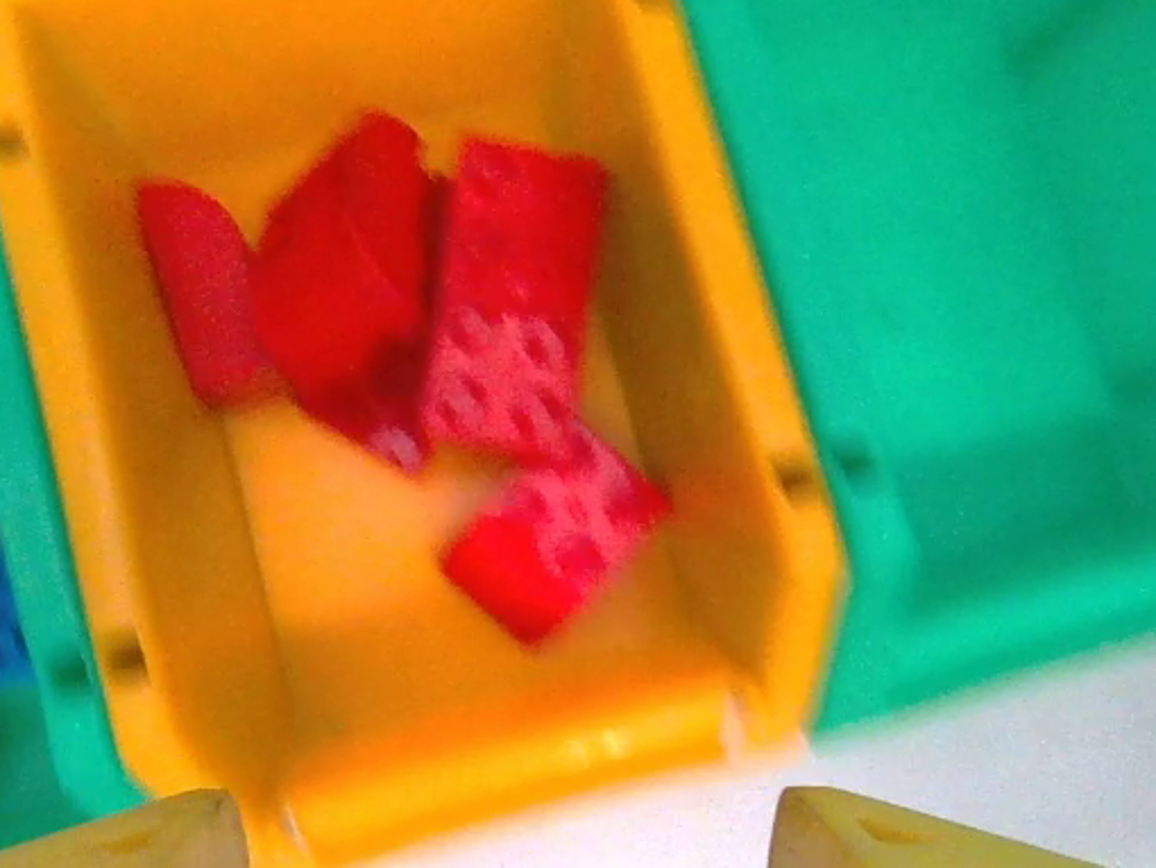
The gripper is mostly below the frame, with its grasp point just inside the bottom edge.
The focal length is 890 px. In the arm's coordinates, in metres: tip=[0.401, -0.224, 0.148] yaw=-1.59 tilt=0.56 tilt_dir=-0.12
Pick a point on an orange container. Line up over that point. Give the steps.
Orange container: pixel (449, 764)
Spot straight below the gripper: (479, 718)
Gap right in the picture ~ -0.007 m
Gap up in the picture ~ -0.007 m
Picture right, in the arm's axes = (cos(yaw), sin(yaw)) = (cos(-1.59), sin(-1.59)) = (-0.019, -1.000)
Picture up, in the arm's axes = (-sin(yaw), cos(yaw)) = (1.000, -0.019)
Move = gap right * picture right + gap up * picture up = -0.007 * (-0.019, -1.000) + (-0.007) * (1.000, -0.019) = (-0.007, 0.007) m
Target = tip + move = (0.401, -0.224) + (-0.007, 0.007) = (0.394, -0.217) m
Distance to move = sqrt((-0.007)**2 + 0.007**2) = 0.010 m
Lined up to begin with (within 0.02 m)? 0.010 < 0.02, so yes
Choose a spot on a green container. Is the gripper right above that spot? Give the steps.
Green container: pixel (19, 531)
Spot straight below the gripper: (479, 718)
Gap right in the picture ~ -0.076 m
Gap up in the picture ~ 0.037 m
Picture right, in the arm's axes = (cos(yaw), sin(yaw)) = (cos(-1.59), sin(-1.59)) = (-0.019, -1.000)
Picture up, in the arm's axes = (-sin(yaw), cos(yaw)) = (1.000, -0.019)
Move = gap right * picture right + gap up * picture up = -0.076 * (-0.019, -1.000) + 0.037 * (1.000, -0.019) = (0.038, 0.075) m
Target = tip + move = (0.401, -0.224) + (0.038, 0.075) = (0.439, -0.149) m
Distance to move = sqrt(0.038**2 + 0.075**2) = 0.084 m
Lined up (within 0.02 m)? 0.084 >= 0.02, so no
